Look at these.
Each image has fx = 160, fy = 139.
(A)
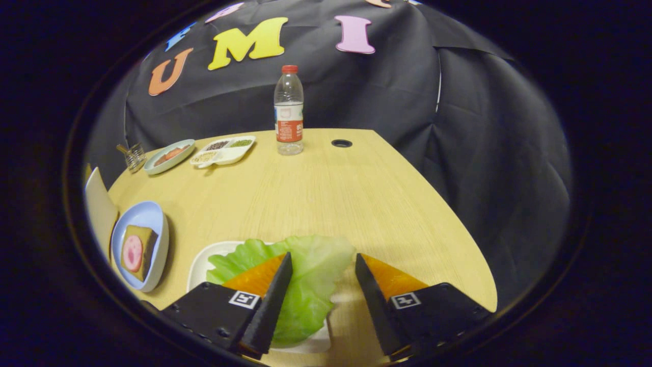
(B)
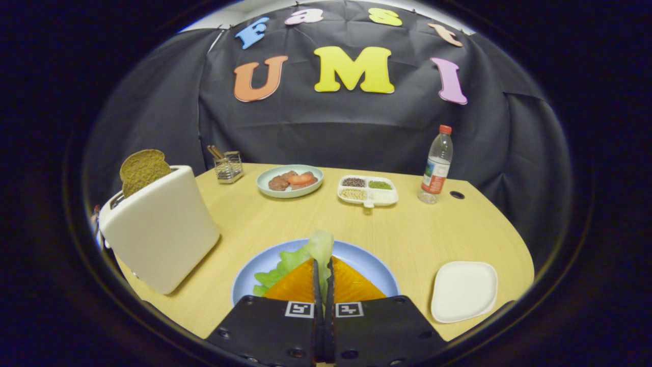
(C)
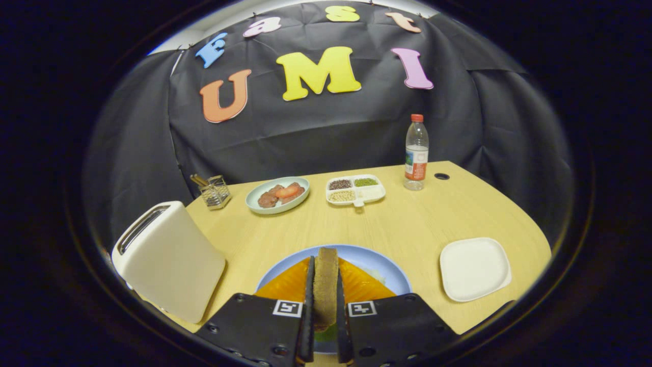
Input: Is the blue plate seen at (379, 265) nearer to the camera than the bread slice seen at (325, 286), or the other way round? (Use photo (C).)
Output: bread slice
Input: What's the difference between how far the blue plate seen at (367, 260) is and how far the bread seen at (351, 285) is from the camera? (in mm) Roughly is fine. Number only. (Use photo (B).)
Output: 122
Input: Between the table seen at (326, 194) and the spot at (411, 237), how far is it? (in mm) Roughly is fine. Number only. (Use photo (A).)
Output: 149
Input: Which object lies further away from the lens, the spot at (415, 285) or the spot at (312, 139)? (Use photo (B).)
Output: spot at (312, 139)
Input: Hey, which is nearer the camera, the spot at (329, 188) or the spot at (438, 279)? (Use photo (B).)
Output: spot at (438, 279)
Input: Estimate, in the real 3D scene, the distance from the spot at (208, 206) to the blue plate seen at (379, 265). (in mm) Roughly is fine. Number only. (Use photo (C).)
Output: 556
